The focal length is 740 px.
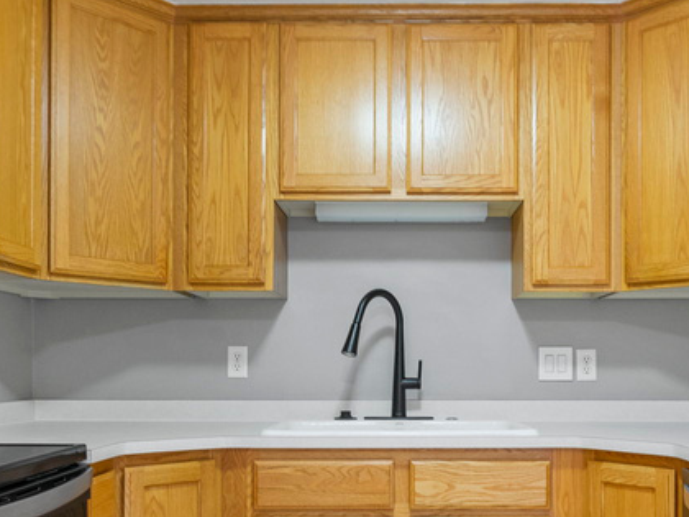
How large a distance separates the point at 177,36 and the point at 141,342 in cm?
103

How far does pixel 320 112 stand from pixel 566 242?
89 cm

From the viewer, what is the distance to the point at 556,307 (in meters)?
2.61

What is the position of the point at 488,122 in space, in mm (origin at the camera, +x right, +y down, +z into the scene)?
(465, -418, 2412)

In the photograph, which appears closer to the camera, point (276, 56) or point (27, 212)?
point (27, 212)

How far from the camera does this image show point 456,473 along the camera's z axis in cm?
204

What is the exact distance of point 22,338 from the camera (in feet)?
8.64

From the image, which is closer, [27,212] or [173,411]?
[27,212]

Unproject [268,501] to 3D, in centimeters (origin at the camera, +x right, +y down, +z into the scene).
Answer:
(-22, 70, 207)

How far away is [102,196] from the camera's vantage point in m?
2.31

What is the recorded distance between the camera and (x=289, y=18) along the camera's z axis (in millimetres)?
2509

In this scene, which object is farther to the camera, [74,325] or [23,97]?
[74,325]

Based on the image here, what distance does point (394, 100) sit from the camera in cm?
244

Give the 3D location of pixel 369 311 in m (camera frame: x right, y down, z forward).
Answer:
(0.10, 0.20, 2.66)

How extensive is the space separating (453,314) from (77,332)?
134 cm

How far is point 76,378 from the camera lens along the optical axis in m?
2.67

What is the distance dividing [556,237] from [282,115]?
3.14 feet

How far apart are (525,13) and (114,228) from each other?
1.44 meters

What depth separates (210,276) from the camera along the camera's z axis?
2.41m

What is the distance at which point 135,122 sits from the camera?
241cm

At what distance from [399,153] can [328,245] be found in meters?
0.47
